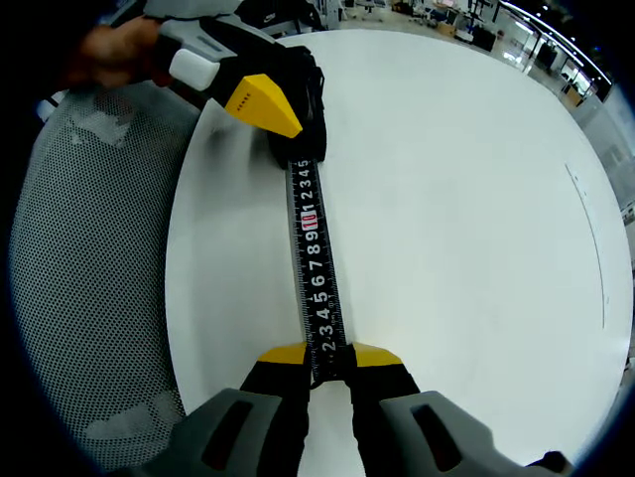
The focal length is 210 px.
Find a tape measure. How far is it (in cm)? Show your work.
Location: (316, 282)
Edge pixels: (295, 275), (333, 269)
Size in the image = √((333 − 295)² + (275 − 269)²) = 38 px
Real size ≈ 2.4 cm
Depth = focal length × real size / size in the image = 210 × 2.4 / 38 = 13.3 cm
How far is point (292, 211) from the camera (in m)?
0.142
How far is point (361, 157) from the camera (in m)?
0.167
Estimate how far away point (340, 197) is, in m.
0.156
